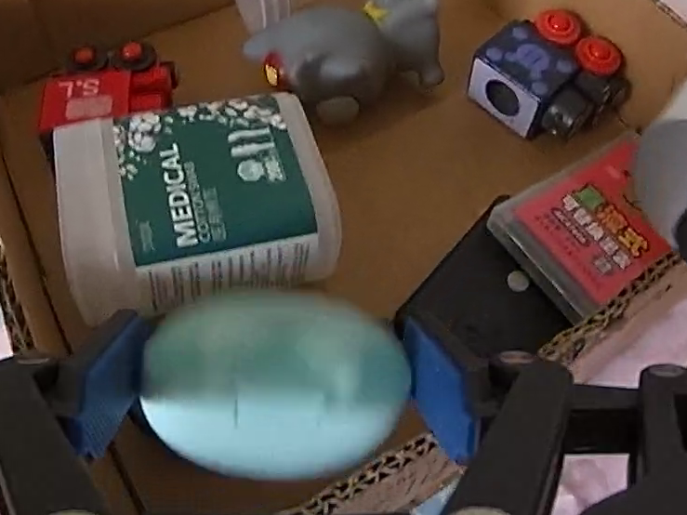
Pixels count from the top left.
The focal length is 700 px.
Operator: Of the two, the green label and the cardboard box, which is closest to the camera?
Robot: the green label
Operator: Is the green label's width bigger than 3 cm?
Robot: yes
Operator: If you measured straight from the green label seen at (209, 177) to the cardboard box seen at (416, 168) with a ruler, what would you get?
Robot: 9.4 cm
